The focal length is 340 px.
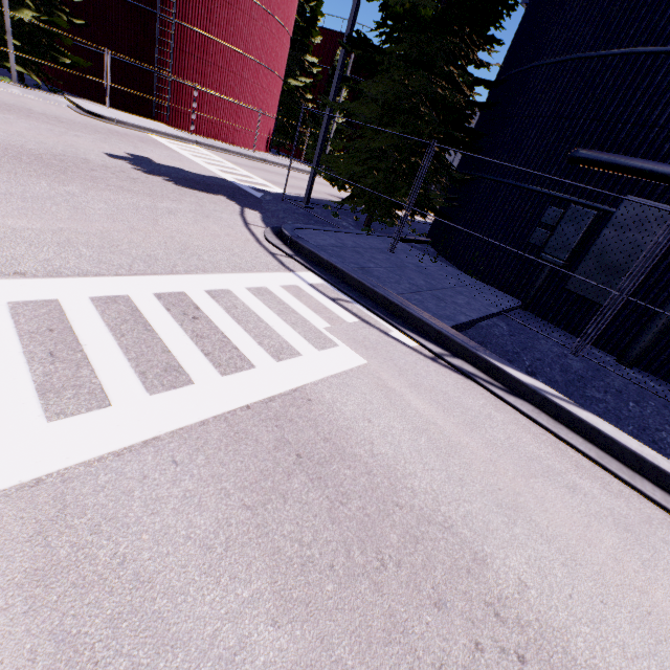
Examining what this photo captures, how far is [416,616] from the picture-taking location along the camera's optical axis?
6.98 feet

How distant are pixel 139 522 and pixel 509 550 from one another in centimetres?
280

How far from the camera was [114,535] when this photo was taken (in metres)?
2.00

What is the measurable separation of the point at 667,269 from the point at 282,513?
952 cm

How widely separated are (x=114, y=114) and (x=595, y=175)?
913 inches

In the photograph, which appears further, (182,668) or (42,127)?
(42,127)

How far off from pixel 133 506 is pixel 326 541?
130 centimetres

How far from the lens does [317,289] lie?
637 centimetres

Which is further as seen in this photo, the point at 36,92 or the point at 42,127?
the point at 36,92

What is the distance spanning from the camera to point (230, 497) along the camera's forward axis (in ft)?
7.92

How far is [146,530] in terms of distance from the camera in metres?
2.08

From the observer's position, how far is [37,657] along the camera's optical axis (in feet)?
4.97

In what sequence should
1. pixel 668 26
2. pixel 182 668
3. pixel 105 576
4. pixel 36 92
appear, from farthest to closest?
pixel 36 92, pixel 668 26, pixel 105 576, pixel 182 668

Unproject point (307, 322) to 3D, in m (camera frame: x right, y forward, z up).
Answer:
(-0.42, 5.08, 0.18)

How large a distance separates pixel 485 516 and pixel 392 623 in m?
1.35

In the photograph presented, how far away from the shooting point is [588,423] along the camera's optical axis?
4.51 meters

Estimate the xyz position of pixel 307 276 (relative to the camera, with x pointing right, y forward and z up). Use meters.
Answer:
(-0.56, 6.78, 1.18)

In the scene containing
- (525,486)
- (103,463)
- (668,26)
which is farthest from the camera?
(668,26)

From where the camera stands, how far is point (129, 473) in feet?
7.68

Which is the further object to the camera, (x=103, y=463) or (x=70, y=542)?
(x=103, y=463)

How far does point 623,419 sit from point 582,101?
7854 millimetres

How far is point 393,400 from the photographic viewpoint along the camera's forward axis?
4.04m

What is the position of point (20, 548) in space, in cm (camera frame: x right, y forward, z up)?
(-171, 182, -116)
